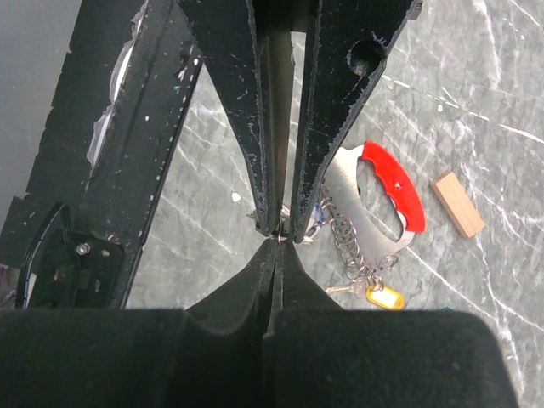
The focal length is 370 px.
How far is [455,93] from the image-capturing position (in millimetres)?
399

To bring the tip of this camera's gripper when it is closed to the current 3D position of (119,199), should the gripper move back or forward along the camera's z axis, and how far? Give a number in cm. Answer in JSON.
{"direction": "forward", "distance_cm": 22.5}

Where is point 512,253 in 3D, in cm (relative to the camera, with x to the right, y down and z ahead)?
(28.7, 5.9, 42.3)

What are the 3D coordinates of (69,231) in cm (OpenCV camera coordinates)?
(-19.2, 2.6, 35.9)

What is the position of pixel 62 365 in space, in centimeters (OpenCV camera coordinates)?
(-1.7, 1.3, 3.1)

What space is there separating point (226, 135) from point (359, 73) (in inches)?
11.94

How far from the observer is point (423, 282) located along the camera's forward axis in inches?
16.34

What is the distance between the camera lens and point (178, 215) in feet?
1.26

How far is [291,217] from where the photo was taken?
0.13 meters

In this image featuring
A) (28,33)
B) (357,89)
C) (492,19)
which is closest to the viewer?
(357,89)

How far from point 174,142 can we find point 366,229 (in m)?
0.22

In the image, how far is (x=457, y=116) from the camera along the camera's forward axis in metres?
0.40

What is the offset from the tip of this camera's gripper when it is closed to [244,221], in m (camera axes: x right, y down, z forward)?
(-0.031, 0.000, 0.240)

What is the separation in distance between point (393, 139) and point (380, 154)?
0.091 feet

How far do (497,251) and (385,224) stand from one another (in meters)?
0.14

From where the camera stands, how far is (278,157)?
0.407 ft

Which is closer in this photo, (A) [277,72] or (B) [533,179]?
(A) [277,72]

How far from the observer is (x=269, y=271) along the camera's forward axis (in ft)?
0.35

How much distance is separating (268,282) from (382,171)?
1.045 feet

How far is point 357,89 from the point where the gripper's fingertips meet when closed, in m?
0.08

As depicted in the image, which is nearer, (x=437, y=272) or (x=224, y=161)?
(x=224, y=161)

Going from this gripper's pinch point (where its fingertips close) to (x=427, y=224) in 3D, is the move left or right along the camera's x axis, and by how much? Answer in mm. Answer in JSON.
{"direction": "right", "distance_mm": 174}

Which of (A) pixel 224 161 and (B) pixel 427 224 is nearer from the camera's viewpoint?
(A) pixel 224 161

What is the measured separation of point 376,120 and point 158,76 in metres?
0.23

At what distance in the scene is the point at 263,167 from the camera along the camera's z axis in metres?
0.12

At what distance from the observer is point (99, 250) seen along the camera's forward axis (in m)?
0.37

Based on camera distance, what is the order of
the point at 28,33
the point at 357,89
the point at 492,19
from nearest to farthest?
the point at 357,89
the point at 28,33
the point at 492,19
